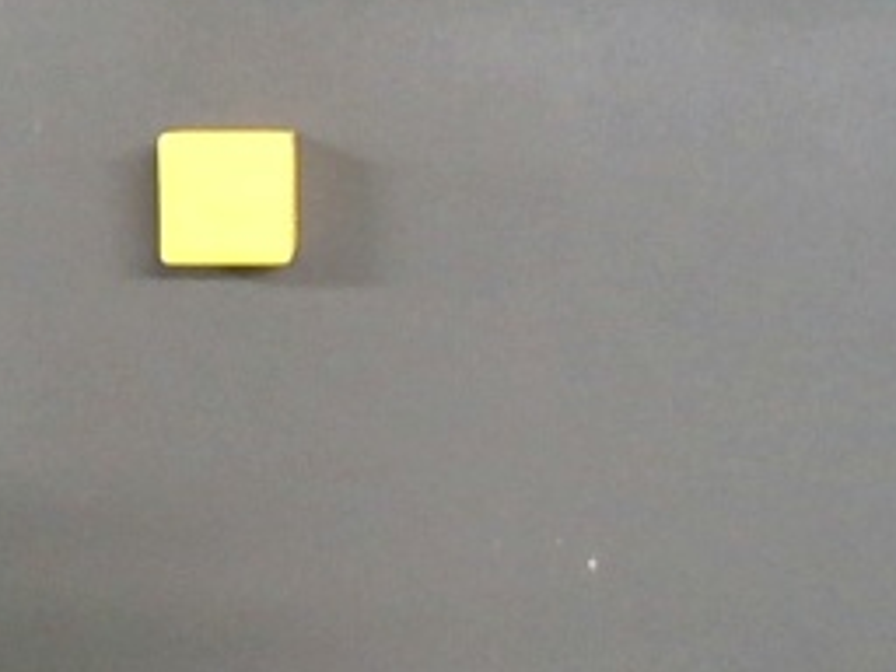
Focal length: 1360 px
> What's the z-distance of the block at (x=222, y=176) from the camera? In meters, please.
Around 0.510 m
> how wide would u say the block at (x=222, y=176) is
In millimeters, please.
Around 51 mm
